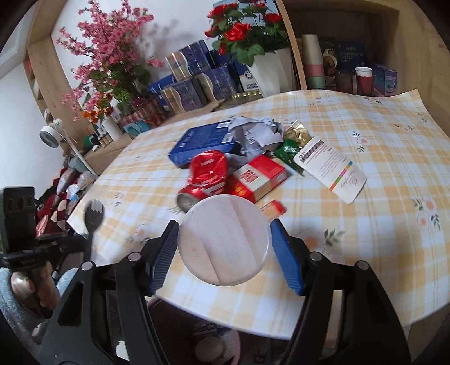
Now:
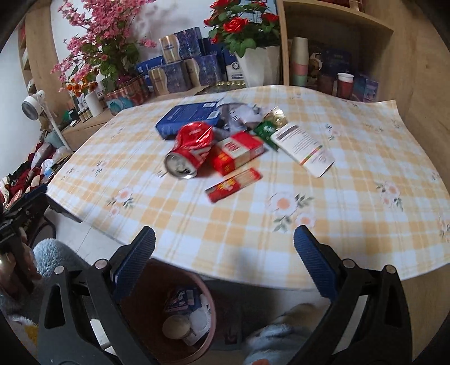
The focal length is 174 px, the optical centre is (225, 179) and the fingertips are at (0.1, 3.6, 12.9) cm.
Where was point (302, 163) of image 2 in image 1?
[331, 188]
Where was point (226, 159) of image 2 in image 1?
[244, 193]
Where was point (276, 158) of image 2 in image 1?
[301, 185]
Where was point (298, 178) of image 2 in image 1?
[327, 208]
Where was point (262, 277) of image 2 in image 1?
[282, 328]
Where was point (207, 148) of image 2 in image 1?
[221, 184]
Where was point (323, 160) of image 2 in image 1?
[354, 182]
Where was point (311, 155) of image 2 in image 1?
[341, 177]
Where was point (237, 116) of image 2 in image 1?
[253, 137]
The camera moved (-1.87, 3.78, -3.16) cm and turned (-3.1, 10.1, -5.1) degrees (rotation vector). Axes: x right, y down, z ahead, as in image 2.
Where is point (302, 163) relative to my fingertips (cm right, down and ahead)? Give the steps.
In image 1: (331, 188)
Lens distortion: too large to triangulate
Estimated depth ≈ 25.7 cm
Right of the camera ≈ 12.4 cm
Down from the camera ≈ -2.6 cm
Offset = (right, down, depth) − fingertips = (12.4, -2.6, 25.7) − (0.1, 3.6, 12.9) = (12.3, -6.2, 12.8) cm
If I closed now, would that point be between the fingertips? no
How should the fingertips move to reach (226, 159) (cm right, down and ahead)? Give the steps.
In image 1: (244, 193)
Lens distortion: small
With the camera's turn undone = (244, 193) rotated by (3.1, -10.1, 5.1) degrees = (212, 184)
Disparity in y = 184 − 159 = 25 px
Pixels from centre = 184 − 179 = 5 px
Depth = (focal length × move down − pixels from centre × move ahead) / disparity = (174 × 3.78 − 5 × (-3.16)) / 25 = (657.72 − (-15.8)) / 25 = 673.52 / 25 = 26.9 cm
Right of the camera = (x − centre x) × depth / focal length = (226 − 225) × 26.9 / 174 = 0.2 cm
Down from the camera = (y − centre y) × depth / focal length = (159 − 179) × 26.9 / 174 = -3.1 cm
Offset = (right, down, depth) − fingertips = (0.2, -3.1, 26.9) − (0.1, 3.6, 12.9) = (0.1, -6.7, 14.0) cm
If I closed now, would that point be between the fingertips? no
